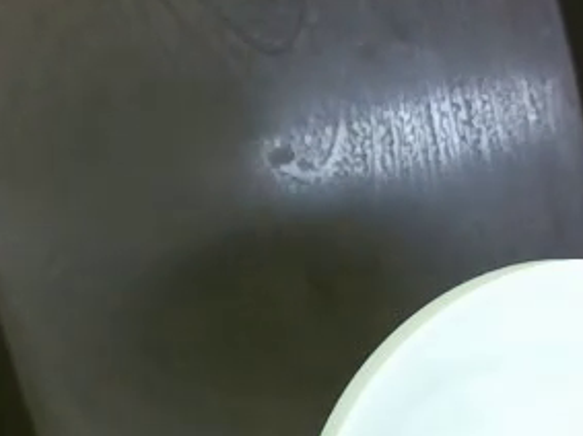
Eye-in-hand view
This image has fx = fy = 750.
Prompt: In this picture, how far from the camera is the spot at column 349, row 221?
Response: Approx. 289 millimetres.

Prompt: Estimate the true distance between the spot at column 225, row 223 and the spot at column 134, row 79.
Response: Approx. 66 millimetres.

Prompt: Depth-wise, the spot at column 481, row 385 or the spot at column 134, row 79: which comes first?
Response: The spot at column 481, row 385.

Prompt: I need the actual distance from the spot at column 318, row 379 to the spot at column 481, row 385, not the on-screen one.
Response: Approx. 159 millimetres.

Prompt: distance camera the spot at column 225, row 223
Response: Approx. 287 millimetres.

